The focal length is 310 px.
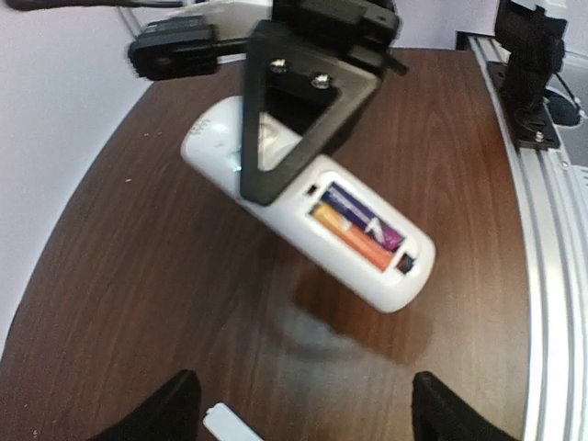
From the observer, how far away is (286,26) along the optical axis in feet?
0.42

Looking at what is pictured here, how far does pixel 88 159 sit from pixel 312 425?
25.43 inches

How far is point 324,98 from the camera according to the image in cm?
13.7

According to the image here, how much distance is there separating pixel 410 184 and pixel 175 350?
29.9 centimetres

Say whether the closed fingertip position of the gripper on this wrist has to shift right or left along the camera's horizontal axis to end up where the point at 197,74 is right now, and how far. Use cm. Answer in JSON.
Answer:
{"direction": "left", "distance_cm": 6.5}

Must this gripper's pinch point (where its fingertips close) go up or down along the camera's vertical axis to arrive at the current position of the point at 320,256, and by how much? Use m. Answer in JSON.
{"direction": "up", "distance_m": 0.040}

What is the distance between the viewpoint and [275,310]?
0.913ft

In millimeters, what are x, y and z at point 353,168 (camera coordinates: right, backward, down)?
(58, -345, -70)

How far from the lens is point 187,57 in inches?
5.83

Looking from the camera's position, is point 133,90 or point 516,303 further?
point 133,90

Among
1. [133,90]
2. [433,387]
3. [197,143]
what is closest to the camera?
[433,387]

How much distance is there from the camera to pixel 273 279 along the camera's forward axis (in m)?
0.29

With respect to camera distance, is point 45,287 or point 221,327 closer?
point 221,327

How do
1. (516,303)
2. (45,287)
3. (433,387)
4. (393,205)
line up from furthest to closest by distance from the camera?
1. (45,287)
2. (393,205)
3. (516,303)
4. (433,387)

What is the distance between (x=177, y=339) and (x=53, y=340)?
0.23 m

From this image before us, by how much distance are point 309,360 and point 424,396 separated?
17.8 centimetres

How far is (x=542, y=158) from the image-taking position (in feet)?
0.95

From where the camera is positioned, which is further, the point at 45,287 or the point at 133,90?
the point at 133,90

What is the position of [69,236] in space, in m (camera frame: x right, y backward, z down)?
(-0.391, -0.420, 0.011)

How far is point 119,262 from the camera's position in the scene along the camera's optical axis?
1.175 ft

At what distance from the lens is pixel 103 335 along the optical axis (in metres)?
0.31

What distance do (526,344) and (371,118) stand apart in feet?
1.04

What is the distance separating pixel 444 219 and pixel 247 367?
23.3 cm

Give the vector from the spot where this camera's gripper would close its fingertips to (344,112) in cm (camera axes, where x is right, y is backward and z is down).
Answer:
(1.8, -3.6, -10.5)

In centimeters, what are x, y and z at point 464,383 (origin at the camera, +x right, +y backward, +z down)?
(13.1, -20.5, 12.4)

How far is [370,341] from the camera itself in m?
0.24

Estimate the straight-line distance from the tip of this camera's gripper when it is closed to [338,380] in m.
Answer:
0.16
